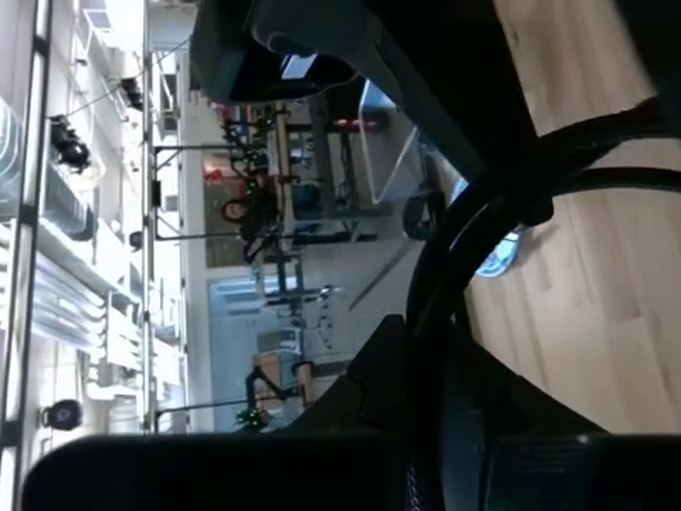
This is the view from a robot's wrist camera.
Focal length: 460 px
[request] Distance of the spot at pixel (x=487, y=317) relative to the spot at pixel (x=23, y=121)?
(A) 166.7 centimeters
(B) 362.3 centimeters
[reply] (B) 362.3 centimeters
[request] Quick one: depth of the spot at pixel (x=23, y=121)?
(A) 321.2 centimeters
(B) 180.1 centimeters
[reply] (A) 321.2 centimeters
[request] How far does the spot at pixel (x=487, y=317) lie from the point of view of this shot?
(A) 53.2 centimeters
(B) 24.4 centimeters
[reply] (A) 53.2 centimeters
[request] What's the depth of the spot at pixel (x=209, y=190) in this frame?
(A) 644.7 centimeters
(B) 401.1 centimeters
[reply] (B) 401.1 centimeters
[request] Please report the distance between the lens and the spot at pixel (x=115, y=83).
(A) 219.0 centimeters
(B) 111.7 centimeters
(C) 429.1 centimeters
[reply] (C) 429.1 centimeters
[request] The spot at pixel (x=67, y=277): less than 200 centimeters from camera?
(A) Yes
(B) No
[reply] (B) No
